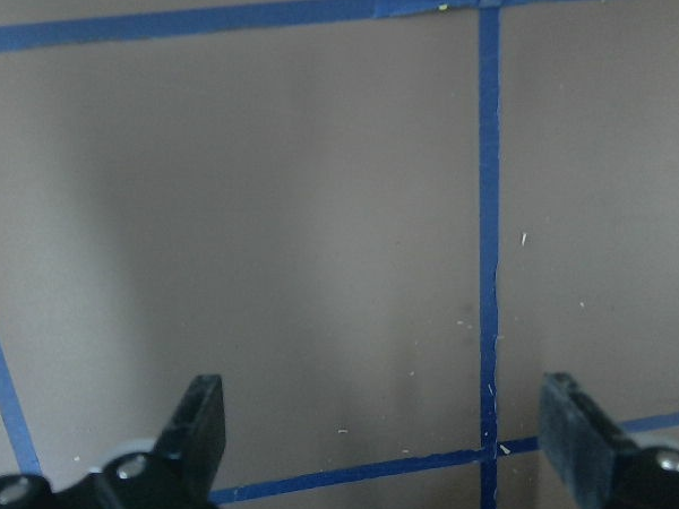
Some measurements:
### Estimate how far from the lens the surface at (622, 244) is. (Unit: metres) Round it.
0.27 m.

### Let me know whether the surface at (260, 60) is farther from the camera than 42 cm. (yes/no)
No.

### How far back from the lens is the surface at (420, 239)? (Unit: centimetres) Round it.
26 cm.

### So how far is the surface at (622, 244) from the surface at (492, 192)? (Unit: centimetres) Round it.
8 cm.

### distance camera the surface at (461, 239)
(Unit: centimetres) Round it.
26 cm.

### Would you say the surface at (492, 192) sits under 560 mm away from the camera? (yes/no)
Yes.

